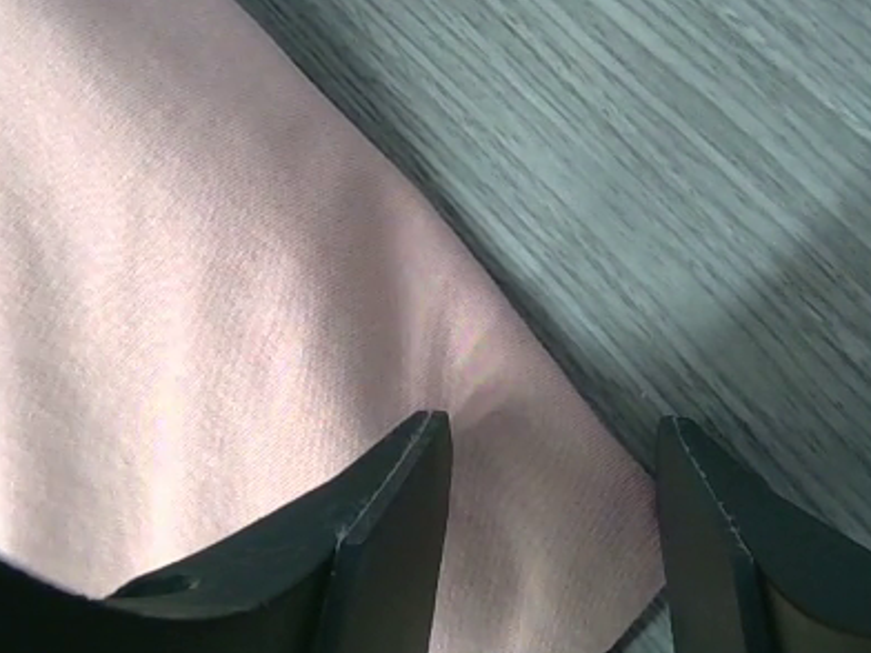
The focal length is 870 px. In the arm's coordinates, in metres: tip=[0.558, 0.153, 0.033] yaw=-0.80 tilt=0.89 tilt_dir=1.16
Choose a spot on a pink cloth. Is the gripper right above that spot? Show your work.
Pink cloth: at (149, 292)
Where the gripper would land: (549, 434)
Gap right in the picture: about -0.066 m
Gap up in the picture: about 0.024 m
Picture right, in the arm's axes = (cos(yaw), sin(yaw)) = (cos(-0.80), sin(-0.80)) = (0.697, -0.717)
Picture up, in the arm's axes = (-sin(yaw), cos(yaw)) = (0.717, 0.697)
Move = gap right * picture right + gap up * picture up = -0.066 * (0.697, -0.717) + 0.024 * (0.717, 0.697) = (-0.029, 0.064) m
New position = tip + move = (0.558, 0.153) + (-0.029, 0.064) = (0.529, 0.217) m
Length of the move = sqrt((-0.029)^2 + 0.064^2) = 0.070 m
Lined up (within 0.02 m)? 0.070 >= 0.02, so no
